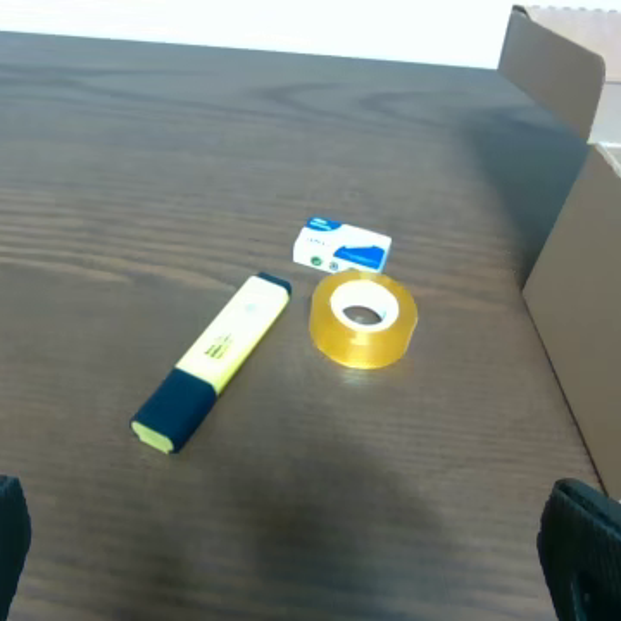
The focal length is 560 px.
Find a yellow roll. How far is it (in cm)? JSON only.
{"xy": [363, 345], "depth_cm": 28.1}
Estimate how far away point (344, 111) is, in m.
0.48
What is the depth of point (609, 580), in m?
0.08
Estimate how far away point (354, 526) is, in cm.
23.0
